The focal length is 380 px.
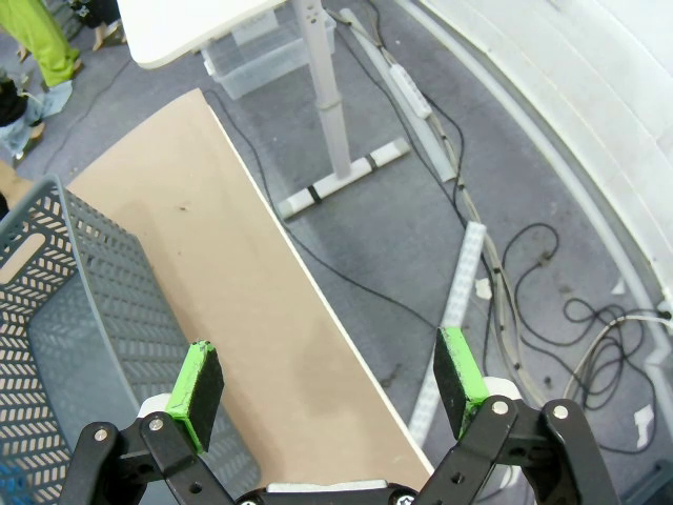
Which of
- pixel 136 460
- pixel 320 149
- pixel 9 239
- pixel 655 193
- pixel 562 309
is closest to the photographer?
pixel 136 460

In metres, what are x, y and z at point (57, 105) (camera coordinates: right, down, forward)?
(-1.585, -0.886, 1.625)

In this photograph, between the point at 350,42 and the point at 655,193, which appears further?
the point at 350,42

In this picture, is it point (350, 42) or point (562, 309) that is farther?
point (350, 42)

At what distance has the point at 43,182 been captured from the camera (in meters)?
0.239

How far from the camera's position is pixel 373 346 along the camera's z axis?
3.820 ft

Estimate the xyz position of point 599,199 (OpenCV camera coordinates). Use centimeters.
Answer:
(95.1, -22.5, 113.5)

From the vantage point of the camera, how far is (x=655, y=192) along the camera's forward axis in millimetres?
866

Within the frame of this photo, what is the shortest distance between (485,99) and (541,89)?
0.238 metres

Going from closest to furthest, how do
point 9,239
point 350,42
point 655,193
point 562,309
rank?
point 9,239, point 655,193, point 562,309, point 350,42

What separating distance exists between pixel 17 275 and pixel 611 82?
135.6 centimetres

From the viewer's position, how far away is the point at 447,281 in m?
1.180

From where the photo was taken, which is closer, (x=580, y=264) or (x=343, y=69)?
(x=580, y=264)

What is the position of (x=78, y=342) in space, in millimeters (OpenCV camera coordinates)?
(-273, 85, 334)

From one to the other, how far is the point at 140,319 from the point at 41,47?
2290 mm

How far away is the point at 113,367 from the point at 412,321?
0.964 meters

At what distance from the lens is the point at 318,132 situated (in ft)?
4.491

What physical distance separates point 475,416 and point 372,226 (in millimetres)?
1181

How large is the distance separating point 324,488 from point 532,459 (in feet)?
0.183

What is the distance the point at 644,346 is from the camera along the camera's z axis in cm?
101.9

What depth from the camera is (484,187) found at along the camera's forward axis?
1238mm

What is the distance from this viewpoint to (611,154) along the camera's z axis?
0.987 m

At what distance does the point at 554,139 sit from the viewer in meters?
1.215
